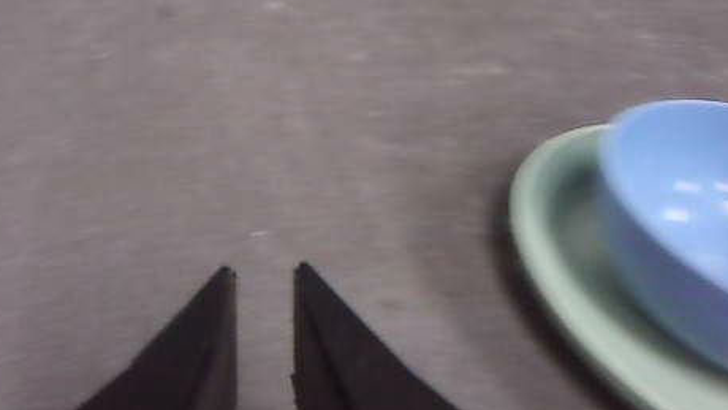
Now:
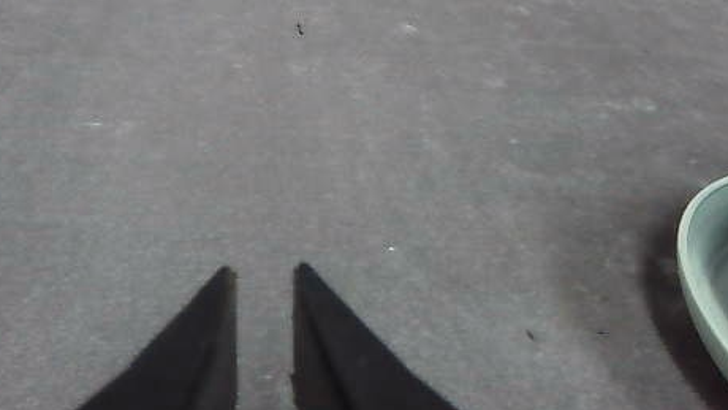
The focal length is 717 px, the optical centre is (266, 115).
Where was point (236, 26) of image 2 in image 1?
[99, 13]
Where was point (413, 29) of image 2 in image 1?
[278, 6]
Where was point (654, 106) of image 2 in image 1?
[501, 69]
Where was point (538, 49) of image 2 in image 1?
[397, 19]
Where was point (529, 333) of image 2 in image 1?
[388, 302]
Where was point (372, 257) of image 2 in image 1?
[240, 244]
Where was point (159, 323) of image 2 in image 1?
[24, 338]
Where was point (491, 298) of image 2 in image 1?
[352, 272]
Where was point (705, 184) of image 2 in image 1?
[543, 143]
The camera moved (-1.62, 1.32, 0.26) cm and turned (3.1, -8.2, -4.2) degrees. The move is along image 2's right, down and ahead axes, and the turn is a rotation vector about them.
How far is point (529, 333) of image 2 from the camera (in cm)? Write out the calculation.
Same point in image 1: (388, 302)
Lens distortion: small
Without the rotation = (388, 302) rotated by (-3.1, 8.2, 4.2) degrees = (483, 364)
Shift in x = 483 − 529 = -46 px
Pixels from centre = 483 − 266 = 217 px
Depth = (focal length × move right − pixels from centre × move ahead) ÷ shift = (717 × (-1.62) − 217 × 0.26) ÷ (-46) = (-1161.54 − 56.42) ÷ (-46) = -1217.96 ÷ (-46) = 26.5 cm
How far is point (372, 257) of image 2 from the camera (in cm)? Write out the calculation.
Same point in image 1: (240, 244)
Lens distortion: small
Without the rotation = (240, 244) rotated by (-3.1, 8.2, 4.2) degrees = (332, 287)
Shift in x = 332 − 372 = -40 px
Pixels from centre = 332 − 266 = 66 px
Depth = (focal length × move right − pixels from centre × move ahead) ÷ shift = (717 × (-1.62) − 66 × 0.26) ÷ (-40) = (-1161.54 − 17.16) ÷ (-40) = -1178.7 ÷ (-40) = 29.5 cm
